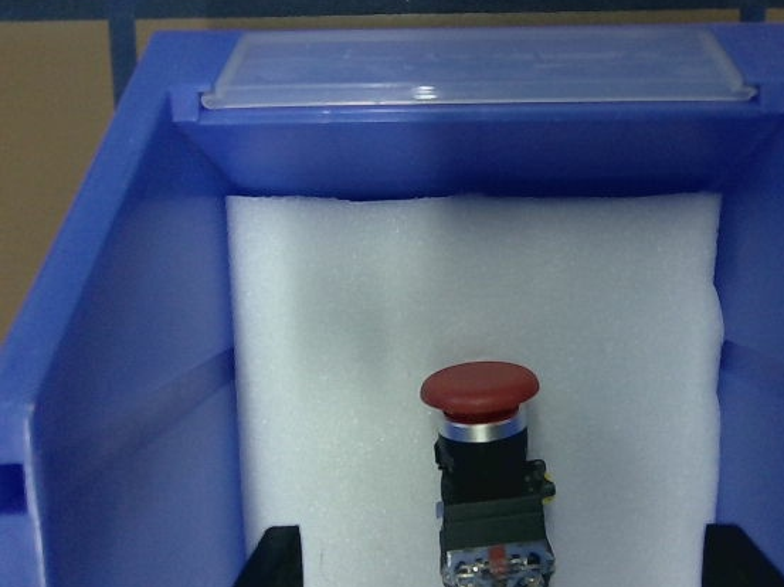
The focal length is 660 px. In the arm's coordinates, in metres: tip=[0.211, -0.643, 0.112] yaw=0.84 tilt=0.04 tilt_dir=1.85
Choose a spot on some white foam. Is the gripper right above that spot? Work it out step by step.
White foam: pixel (360, 299)
Where the gripper would land: (494, 474)
Offset right in the image ≈ -0.044 m
Offset up in the image ≈ 0.053 m
Image right, in the arm's axes = (cos(yaw), sin(yaw)) = (cos(0.84), sin(0.84)) = (0.667, 0.745)
Image up, in the arm's axes = (-sin(yaw), cos(yaw)) = (-0.745, 0.667)
Move = offset right · image right + offset up · image up = -0.044 · (0.667, 0.745) + 0.053 · (-0.745, 0.667) = (-0.069, 0.003) m
Target = tip + move = (0.211, -0.643) + (-0.069, 0.003) = (0.142, -0.640) m
Distance to move = √((-0.069)² + 0.003²) = 0.069 m
Lined up (within 0.02 m)? 0.069 ≥ 0.02, so no
